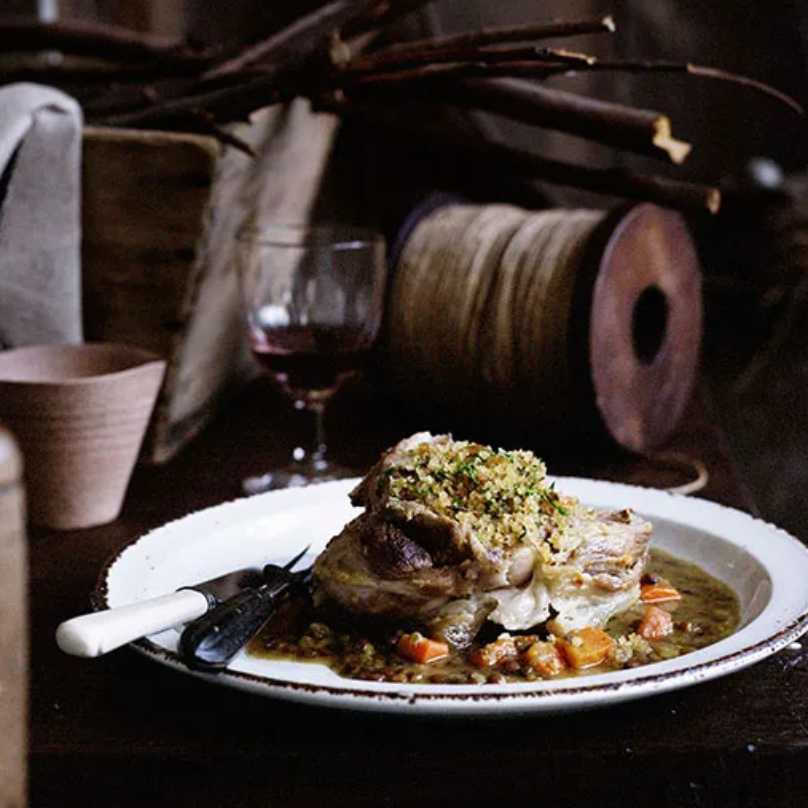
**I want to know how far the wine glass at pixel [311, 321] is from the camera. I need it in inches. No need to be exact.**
46 in

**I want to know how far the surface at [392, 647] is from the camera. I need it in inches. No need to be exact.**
34 in

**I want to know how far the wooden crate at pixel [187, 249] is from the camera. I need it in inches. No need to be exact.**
45 in

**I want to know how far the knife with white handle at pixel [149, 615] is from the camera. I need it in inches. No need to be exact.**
31 in

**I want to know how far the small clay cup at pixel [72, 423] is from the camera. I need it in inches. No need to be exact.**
41 in

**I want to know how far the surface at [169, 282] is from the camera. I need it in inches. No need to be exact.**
45 in

